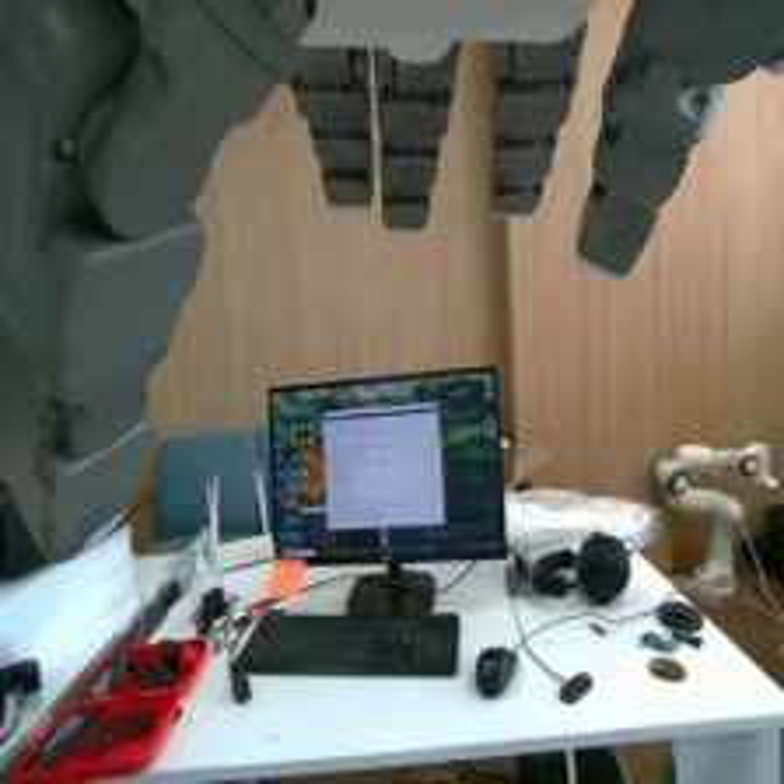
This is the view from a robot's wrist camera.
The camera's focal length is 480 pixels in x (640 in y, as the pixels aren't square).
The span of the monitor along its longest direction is 532 mm.
